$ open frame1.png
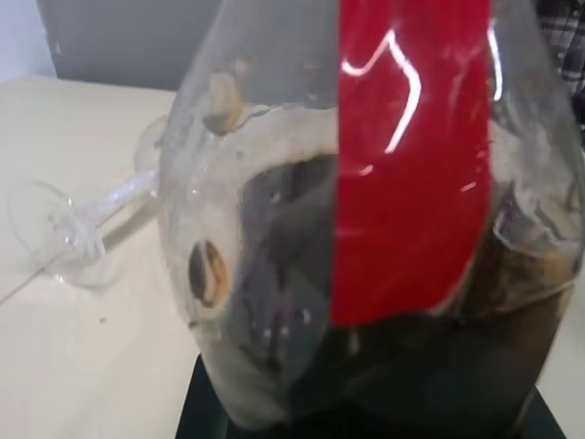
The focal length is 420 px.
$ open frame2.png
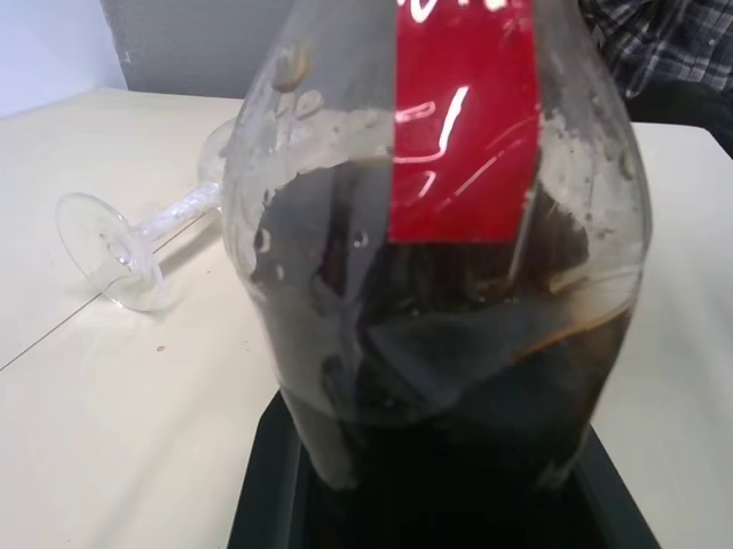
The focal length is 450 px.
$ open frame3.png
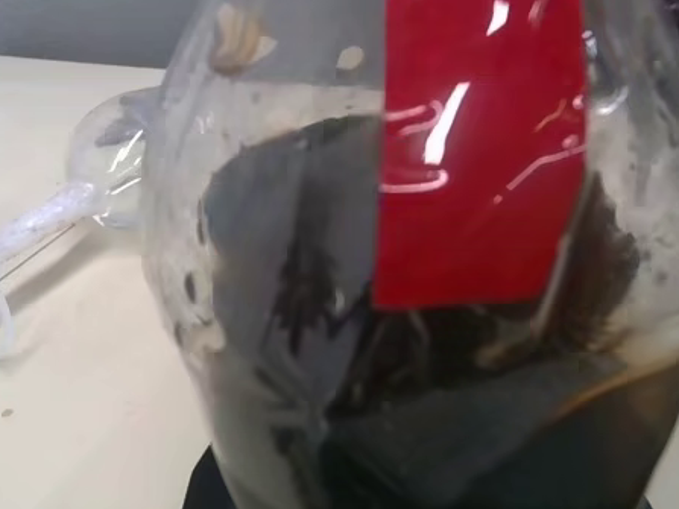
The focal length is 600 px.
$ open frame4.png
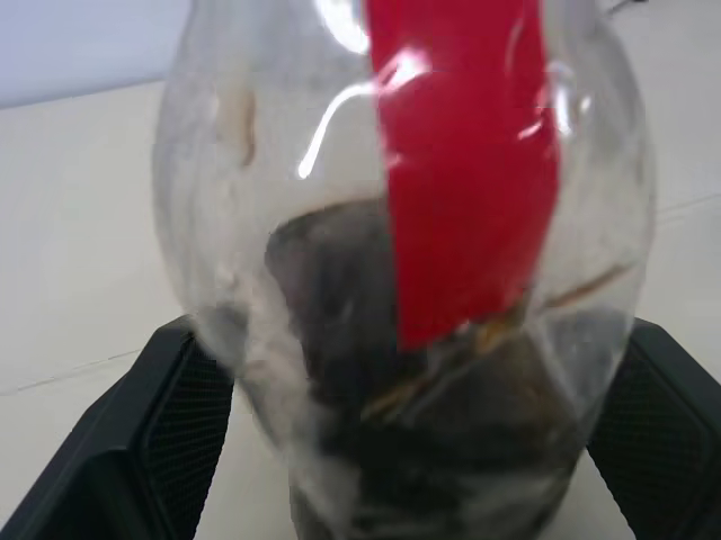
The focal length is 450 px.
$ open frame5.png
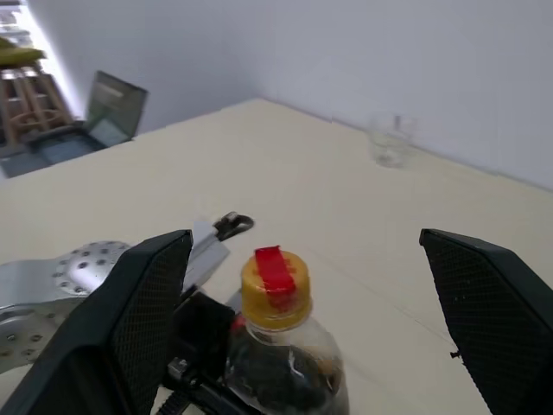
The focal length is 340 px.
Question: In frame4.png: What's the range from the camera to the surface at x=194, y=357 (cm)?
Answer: 7.2 centimetres

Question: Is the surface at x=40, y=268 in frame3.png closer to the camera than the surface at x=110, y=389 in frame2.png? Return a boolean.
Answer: false

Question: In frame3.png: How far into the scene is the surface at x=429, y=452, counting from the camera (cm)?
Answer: 8.5 centimetres

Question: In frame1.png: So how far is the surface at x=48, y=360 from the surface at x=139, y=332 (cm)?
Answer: 4.5 centimetres

